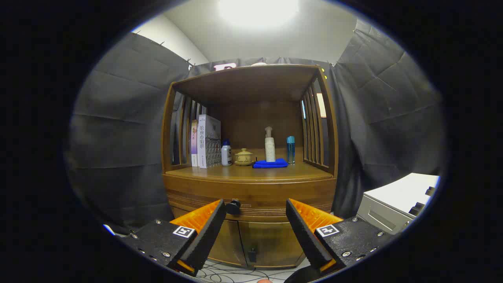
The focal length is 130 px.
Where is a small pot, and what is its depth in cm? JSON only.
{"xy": [245, 160], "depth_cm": 54.3}
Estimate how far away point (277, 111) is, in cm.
65.6
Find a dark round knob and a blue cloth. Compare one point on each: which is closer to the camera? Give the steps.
Dark round knob: pixel (233, 206), depth ~ 28.7 cm
Blue cloth: pixel (280, 163), depth ~ 48.4 cm
Compare the depths: 28.7 < 48.4
Answer: dark round knob
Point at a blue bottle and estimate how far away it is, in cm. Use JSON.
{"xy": [290, 140], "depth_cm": 54.2}
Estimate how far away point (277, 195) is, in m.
0.299
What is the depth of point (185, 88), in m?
0.413
